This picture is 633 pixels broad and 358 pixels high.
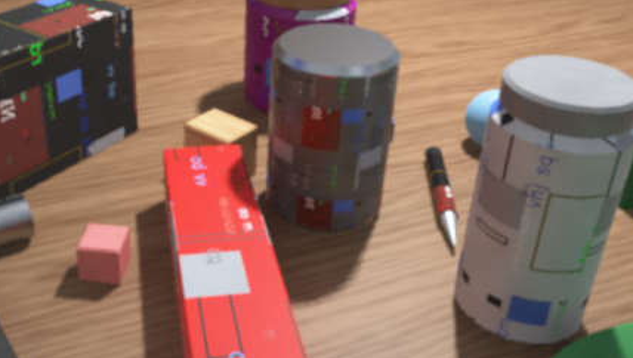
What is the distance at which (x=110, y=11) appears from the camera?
19.55 inches

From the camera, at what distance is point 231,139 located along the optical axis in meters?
0.480

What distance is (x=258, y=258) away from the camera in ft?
1.244

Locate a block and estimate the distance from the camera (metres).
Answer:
[104, 253], 0.398 metres

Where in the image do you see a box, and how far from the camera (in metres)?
(232, 305), 0.348 metres

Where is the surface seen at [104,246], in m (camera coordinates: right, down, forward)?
(-0.115, 0.037, 0.400)

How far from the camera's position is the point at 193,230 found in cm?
39.4

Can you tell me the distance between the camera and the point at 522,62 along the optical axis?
36.7cm

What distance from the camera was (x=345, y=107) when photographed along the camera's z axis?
0.419 m

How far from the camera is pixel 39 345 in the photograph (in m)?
0.367

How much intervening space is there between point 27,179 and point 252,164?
0.489 ft

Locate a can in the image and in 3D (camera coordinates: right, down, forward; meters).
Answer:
(330, 125), at (0.007, -0.030, 0.424)

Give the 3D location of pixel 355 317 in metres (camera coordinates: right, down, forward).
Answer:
(0.019, 0.072, 0.407)

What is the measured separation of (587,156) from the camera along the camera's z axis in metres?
0.338
